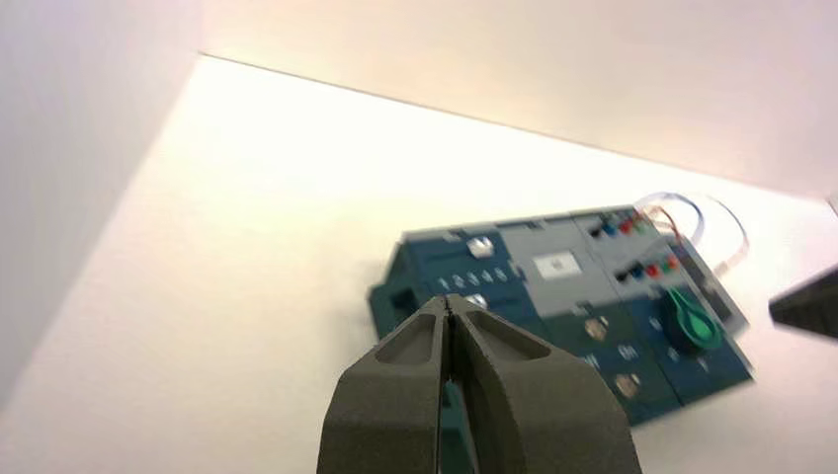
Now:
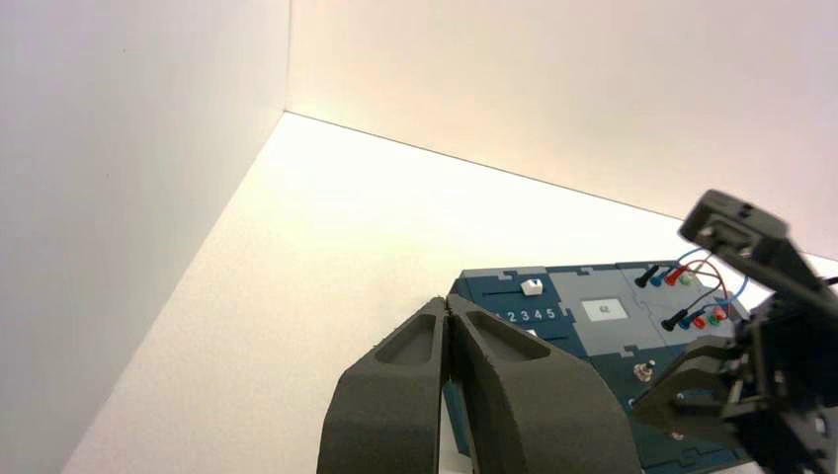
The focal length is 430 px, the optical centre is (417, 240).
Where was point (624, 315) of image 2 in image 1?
[577, 269]
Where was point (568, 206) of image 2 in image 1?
[523, 150]
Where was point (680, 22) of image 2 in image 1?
out of view
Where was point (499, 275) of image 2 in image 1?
[445, 235]
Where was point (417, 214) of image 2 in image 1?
[360, 168]
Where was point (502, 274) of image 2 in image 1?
[448, 233]
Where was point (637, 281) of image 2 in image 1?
[592, 232]
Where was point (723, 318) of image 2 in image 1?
[676, 265]
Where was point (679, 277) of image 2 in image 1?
[634, 225]
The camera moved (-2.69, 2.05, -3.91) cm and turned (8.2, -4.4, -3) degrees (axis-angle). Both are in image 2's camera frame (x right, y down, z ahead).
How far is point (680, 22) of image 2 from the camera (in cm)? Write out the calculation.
Match in image 1: out of view, so can't triangulate
Estimated depth ≈ 52.7 cm
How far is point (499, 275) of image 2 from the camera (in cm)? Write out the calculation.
Match in image 1: (445, 235)
Lens distortion: small
Without the rotation = (445, 235) rotated by (-8.2, 4.4, 3) degrees = (477, 299)
Shift in y = 299 - 275 = 24 px
Pixels from centre = 299 - 240 = 59 px
Depth = (focal length * move down - pixels from centre * move ahead) / shift = (430 * 2.05 - 59 * (-3.91)) / 24 = (881.5 - (-230.69)) / 24 = 1112.19 / 24 = 46.3 cm
